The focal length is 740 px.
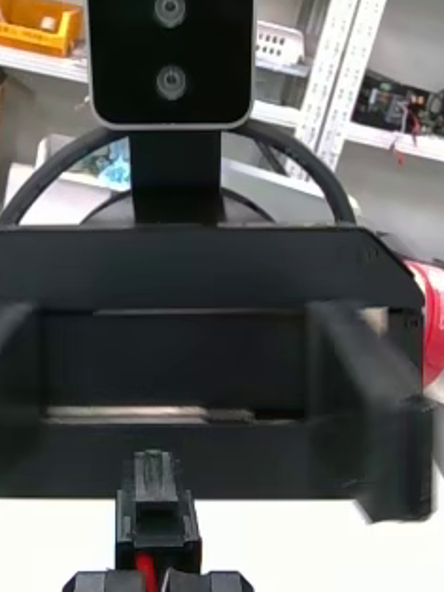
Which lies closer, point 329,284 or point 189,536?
point 189,536

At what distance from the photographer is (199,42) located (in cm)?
17.8

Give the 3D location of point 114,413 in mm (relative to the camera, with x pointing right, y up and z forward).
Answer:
(-27, -29, 186)

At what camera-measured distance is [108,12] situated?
17.5cm

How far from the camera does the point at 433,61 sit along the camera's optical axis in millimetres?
2715

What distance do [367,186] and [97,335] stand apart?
2.708 metres

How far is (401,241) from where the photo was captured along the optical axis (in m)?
2.870

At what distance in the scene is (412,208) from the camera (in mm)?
2823

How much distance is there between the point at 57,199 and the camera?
242.5 centimetres

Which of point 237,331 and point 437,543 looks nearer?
point 237,331

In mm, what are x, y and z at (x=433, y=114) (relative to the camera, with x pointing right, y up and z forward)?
(762, 658, 2693)

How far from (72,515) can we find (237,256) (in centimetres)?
56.1

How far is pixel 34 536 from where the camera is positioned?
63.8 cm

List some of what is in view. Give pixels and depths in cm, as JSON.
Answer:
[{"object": "plug", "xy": [155, 513], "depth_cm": 12.5}]

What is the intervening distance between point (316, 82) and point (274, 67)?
0.142 meters

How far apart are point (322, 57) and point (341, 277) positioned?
231.9 cm

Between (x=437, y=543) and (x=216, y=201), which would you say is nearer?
(x=216, y=201)

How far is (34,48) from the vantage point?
88.82 inches
